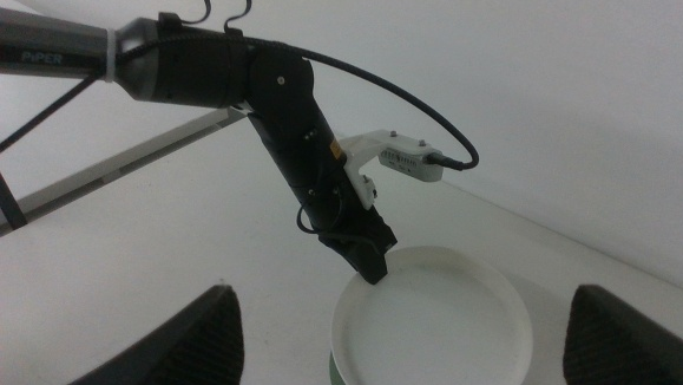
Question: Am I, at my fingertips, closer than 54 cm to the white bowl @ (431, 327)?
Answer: yes

